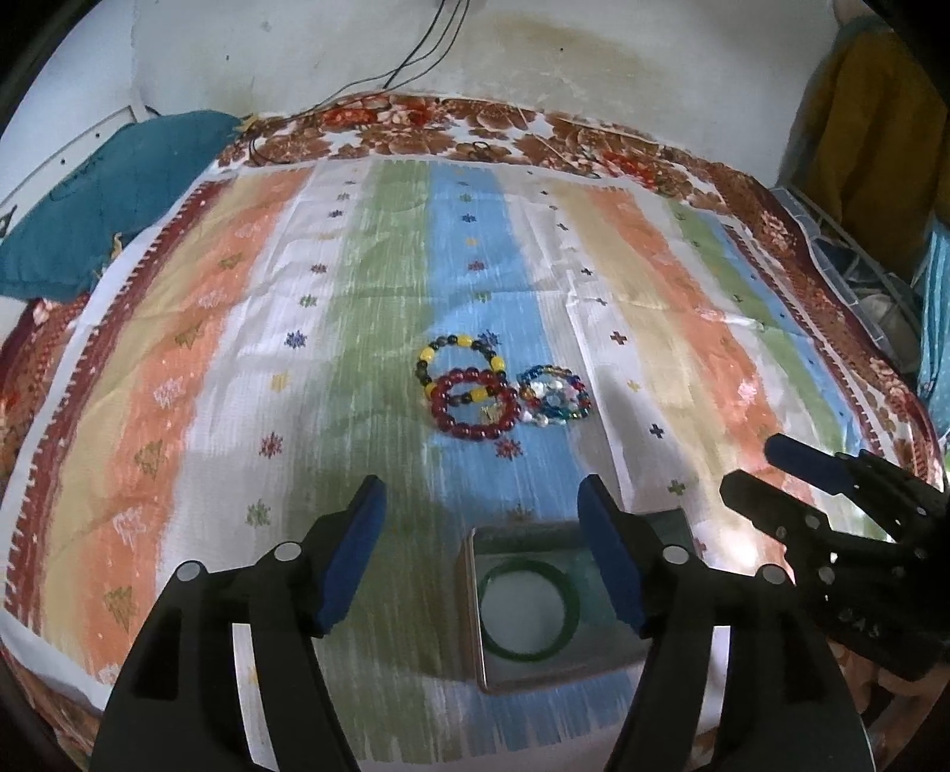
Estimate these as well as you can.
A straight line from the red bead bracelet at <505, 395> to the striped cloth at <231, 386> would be 25 centimeters long.
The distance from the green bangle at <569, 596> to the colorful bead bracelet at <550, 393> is 17 centimeters.
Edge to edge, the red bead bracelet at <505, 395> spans 7 centimeters.
